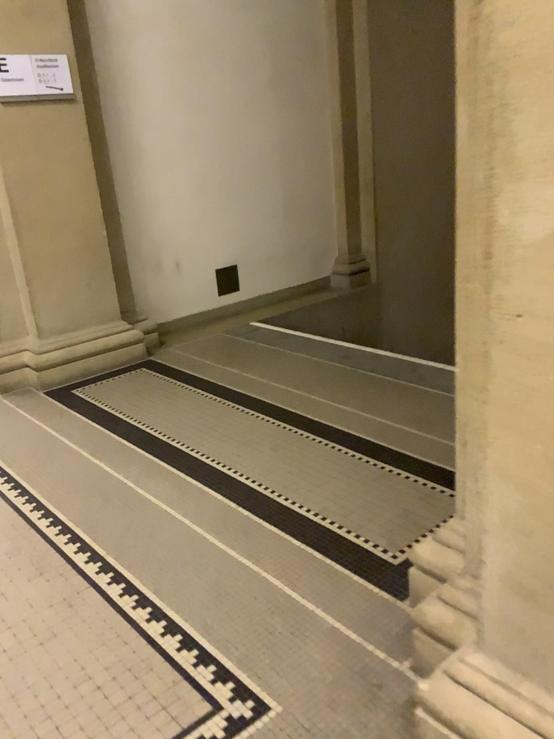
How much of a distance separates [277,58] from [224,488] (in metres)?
3.65

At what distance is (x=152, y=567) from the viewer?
2.15 m

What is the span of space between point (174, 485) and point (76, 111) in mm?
2342

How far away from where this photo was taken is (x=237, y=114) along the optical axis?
483 cm

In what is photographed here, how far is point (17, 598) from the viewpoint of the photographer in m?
2.05

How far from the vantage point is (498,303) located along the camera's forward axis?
1.06 metres

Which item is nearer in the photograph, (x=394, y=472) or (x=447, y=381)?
(x=394, y=472)

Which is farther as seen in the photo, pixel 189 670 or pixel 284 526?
pixel 284 526

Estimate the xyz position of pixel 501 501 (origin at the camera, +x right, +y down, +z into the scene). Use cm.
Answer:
(40, 23, 119)

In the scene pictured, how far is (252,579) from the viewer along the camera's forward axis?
6.71ft

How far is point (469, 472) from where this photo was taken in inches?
61.6

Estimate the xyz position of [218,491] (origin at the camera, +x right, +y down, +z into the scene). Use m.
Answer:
(-0.23, 0.47, 2.58)

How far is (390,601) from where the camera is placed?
1889mm

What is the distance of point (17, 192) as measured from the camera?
366cm

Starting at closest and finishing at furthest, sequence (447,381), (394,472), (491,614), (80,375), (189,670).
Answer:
(491,614) < (189,670) < (394,472) < (447,381) < (80,375)

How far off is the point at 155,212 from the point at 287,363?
1.49m

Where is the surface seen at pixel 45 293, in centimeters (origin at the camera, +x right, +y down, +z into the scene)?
(-136, -45, 387)

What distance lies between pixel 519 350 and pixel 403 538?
1.27 m

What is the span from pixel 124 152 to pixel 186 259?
0.86m

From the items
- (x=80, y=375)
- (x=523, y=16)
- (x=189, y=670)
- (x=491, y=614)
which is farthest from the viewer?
(x=80, y=375)

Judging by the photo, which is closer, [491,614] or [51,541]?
[491,614]

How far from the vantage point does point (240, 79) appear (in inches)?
189

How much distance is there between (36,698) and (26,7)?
3400mm
